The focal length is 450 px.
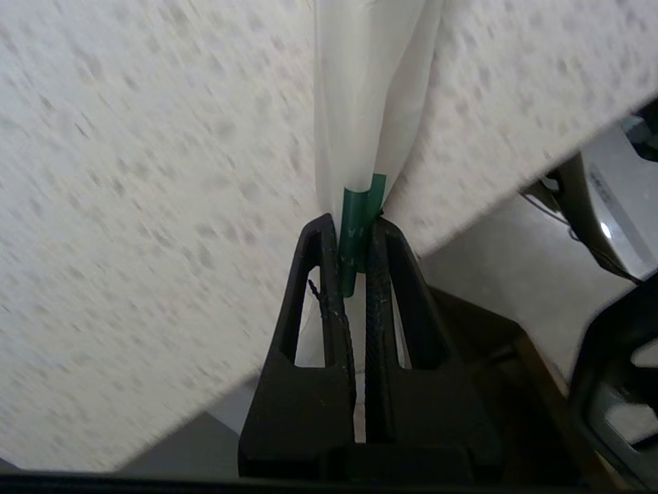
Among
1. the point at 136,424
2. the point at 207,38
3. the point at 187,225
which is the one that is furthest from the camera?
the point at 136,424

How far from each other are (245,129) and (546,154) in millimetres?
79

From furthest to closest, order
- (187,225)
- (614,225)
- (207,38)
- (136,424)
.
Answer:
(614,225), (136,424), (187,225), (207,38)

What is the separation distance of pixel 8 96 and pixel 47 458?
0.482 feet

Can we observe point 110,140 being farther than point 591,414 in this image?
No

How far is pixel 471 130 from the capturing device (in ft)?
0.388

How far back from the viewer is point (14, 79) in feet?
0.370

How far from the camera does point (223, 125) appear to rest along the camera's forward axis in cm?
11.8

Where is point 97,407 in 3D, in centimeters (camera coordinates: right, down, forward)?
(-8.8, 6.1, 16.8)

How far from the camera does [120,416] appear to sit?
16.9 centimetres

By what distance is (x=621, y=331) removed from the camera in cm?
18.4

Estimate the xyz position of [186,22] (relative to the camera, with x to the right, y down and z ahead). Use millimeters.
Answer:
(-34, -53, 106)

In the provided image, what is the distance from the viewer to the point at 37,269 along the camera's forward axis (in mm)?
139

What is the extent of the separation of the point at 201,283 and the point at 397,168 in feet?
0.227

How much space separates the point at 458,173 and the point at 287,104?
4.9 cm

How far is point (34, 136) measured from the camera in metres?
0.120

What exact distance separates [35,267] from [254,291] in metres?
0.069

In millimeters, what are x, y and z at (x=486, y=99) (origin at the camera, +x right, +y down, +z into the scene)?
(39, -37, 114)

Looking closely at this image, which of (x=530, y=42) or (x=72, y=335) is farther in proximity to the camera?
(x=72, y=335)

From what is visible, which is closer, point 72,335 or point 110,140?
point 110,140

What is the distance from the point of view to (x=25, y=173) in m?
0.124

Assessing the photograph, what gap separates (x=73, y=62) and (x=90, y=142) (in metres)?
0.020

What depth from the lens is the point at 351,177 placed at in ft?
0.378
